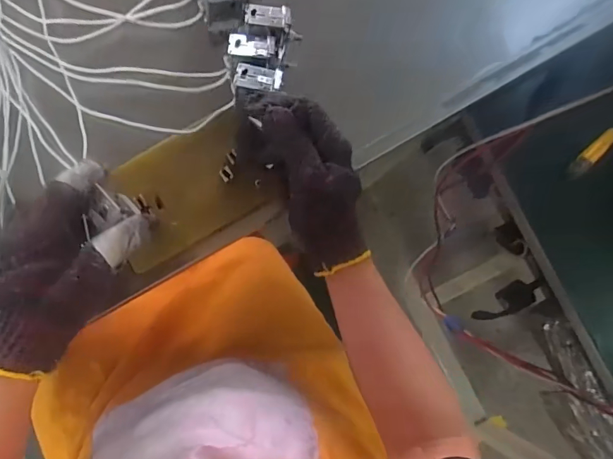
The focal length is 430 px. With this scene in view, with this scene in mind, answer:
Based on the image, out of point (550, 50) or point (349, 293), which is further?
point (550, 50)

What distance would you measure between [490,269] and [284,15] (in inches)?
39.66

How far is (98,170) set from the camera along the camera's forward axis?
314 millimetres

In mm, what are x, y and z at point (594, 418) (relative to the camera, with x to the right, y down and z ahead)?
(400, 267, 626)

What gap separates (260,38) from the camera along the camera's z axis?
1.252ft

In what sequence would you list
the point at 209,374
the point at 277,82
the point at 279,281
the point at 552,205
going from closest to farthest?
the point at 277,82 < the point at 209,374 < the point at 279,281 < the point at 552,205

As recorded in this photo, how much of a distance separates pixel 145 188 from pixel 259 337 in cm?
24.6

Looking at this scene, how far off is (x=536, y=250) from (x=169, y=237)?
399mm

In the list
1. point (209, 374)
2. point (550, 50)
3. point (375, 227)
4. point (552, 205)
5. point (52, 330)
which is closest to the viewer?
point (52, 330)

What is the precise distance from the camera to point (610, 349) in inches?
23.90

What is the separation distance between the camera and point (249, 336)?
540 mm

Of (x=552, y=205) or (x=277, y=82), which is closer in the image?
(x=277, y=82)

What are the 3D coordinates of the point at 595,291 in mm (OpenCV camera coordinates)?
(408, 92, 653)

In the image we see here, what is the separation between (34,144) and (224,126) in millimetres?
180

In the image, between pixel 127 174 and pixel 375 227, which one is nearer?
pixel 127 174

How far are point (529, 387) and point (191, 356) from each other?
3.437ft

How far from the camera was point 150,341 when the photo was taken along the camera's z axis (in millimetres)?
546

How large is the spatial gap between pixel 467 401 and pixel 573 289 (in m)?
0.541

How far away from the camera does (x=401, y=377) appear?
350 mm

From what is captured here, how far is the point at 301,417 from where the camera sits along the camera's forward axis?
0.380m

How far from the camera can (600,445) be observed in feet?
2.058

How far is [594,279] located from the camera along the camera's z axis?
664 mm

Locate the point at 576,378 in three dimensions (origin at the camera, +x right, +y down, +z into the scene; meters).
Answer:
(0.364, 0.205, 0.609)
